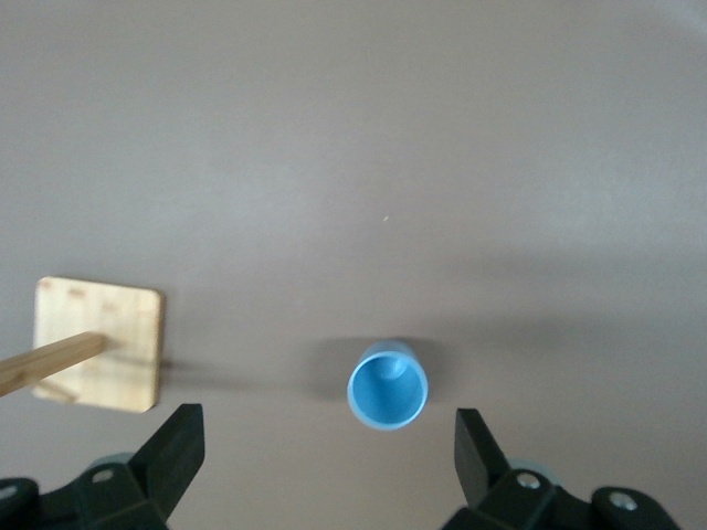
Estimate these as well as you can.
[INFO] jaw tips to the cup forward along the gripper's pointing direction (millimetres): 337
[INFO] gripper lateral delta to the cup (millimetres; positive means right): 46
